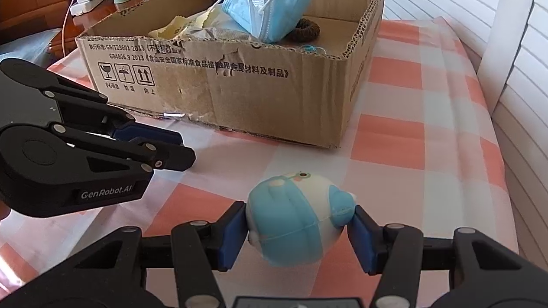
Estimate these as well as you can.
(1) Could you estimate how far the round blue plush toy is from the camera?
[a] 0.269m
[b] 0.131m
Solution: b
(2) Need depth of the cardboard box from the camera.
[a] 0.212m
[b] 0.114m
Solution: a
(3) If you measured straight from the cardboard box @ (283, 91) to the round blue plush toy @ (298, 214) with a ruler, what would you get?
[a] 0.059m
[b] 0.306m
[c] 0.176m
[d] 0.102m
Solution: d
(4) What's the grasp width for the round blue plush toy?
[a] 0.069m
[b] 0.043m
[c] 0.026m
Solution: b
